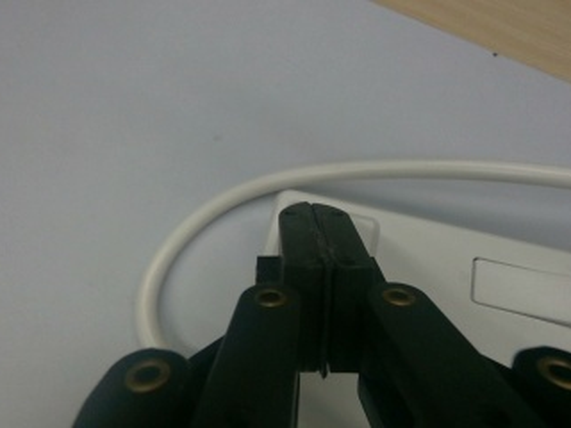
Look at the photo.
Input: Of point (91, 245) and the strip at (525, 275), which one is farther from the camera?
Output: Point (91, 245) is more distant.
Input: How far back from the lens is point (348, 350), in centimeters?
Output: The camera is 7.7 cm from point (348, 350).
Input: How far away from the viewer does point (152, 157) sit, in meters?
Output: Roughly 0.161 m from the viewpoint.
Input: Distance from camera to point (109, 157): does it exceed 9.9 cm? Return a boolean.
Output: True
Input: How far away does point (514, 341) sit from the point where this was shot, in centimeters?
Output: Depth: 10.5 cm.
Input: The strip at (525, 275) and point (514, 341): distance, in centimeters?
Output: Looks like 2.0 cm.
